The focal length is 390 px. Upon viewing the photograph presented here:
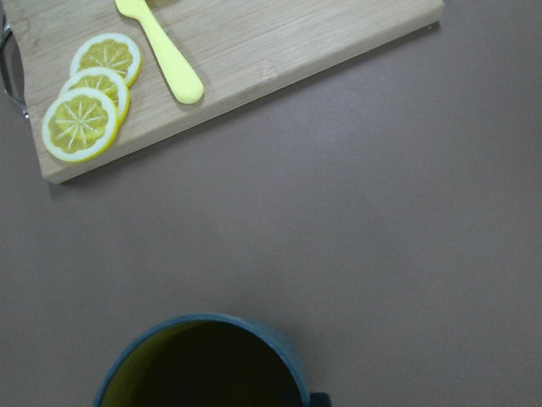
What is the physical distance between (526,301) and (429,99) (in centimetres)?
15.2

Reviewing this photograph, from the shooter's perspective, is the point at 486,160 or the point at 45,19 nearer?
the point at 486,160

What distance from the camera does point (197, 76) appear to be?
292mm

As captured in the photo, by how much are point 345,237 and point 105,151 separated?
18.5 centimetres

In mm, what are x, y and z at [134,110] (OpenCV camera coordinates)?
(-104, -69, 295)

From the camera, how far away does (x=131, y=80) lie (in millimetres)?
299

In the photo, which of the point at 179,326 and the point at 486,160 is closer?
the point at 179,326

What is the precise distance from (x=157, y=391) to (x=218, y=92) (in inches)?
7.95

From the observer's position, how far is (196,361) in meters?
0.240

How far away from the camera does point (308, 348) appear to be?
0.821ft

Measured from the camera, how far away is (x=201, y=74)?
0.980ft

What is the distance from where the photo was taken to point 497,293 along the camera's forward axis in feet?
0.812

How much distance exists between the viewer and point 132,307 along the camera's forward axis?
0.887 feet

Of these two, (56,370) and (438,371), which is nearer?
(438,371)

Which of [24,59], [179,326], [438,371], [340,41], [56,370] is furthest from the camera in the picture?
[24,59]

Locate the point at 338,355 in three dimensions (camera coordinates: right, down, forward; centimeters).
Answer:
(4.2, 9.7, 24.7)

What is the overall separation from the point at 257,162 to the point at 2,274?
20.5cm

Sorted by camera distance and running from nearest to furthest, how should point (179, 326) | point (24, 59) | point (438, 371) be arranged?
point (179, 326)
point (438, 371)
point (24, 59)

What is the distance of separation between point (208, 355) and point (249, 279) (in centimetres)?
5.4

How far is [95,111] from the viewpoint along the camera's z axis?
289mm

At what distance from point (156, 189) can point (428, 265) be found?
20.0cm

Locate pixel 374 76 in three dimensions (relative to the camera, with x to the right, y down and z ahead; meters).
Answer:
(0.079, -0.096, 0.301)

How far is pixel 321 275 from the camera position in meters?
0.263
